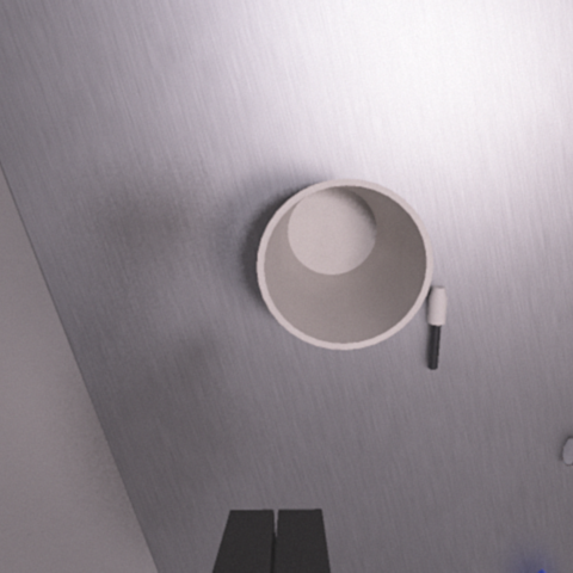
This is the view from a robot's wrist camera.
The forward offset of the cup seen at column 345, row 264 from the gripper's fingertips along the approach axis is 10.1 inches.
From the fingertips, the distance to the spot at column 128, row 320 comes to 11.2 inches.
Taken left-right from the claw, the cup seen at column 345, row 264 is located 0.9 inches right.
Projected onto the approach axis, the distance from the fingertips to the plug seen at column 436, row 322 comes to 9.8 inches.
